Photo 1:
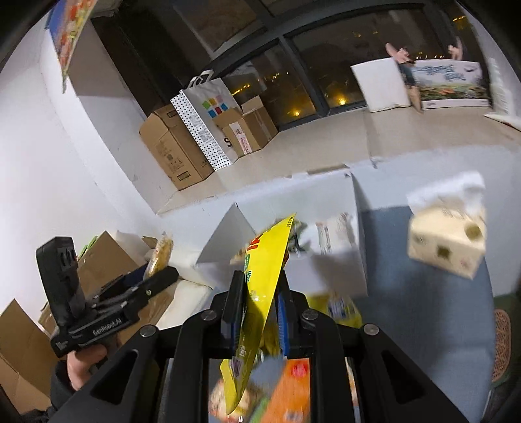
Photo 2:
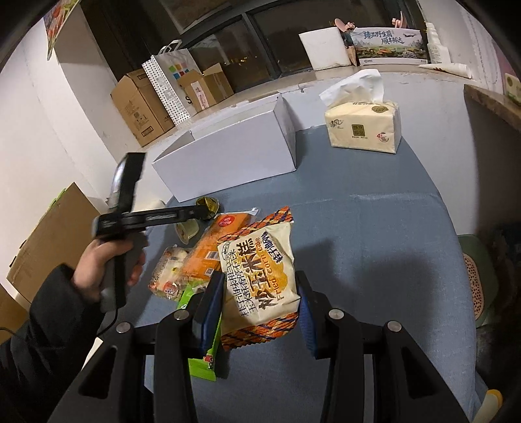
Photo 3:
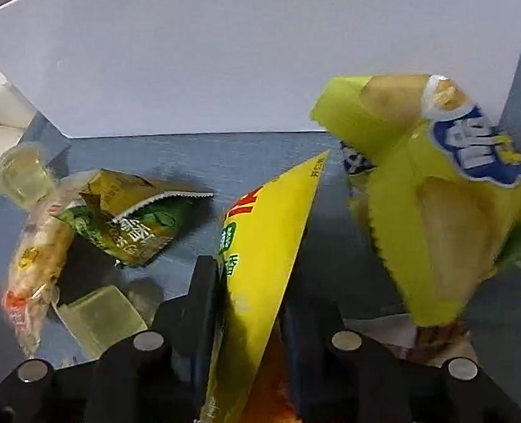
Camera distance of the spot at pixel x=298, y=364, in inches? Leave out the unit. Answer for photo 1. 8.9
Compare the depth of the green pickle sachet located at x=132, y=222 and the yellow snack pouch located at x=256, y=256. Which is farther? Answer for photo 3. green pickle sachet
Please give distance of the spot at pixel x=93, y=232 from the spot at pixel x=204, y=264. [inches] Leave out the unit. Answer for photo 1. 49.4
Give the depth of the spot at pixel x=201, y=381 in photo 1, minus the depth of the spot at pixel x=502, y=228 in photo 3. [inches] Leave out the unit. -1.9
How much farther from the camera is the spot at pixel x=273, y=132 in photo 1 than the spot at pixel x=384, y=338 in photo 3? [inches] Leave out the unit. 28.6
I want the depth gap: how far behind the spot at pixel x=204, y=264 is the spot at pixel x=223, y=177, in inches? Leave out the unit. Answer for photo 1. 14.6
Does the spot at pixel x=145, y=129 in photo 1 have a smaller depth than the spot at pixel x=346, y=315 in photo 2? No.
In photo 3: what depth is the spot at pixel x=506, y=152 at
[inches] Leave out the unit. 3.9
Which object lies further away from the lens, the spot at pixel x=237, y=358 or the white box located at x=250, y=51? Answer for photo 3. white box located at x=250, y=51
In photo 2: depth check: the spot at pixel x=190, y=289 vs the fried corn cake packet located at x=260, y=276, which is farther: spot at pixel x=190, y=289
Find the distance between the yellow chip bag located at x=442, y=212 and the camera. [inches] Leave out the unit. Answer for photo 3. 3.8
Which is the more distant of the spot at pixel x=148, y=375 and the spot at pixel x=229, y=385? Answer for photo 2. spot at pixel x=148, y=375
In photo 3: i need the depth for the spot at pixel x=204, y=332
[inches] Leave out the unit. 3.3
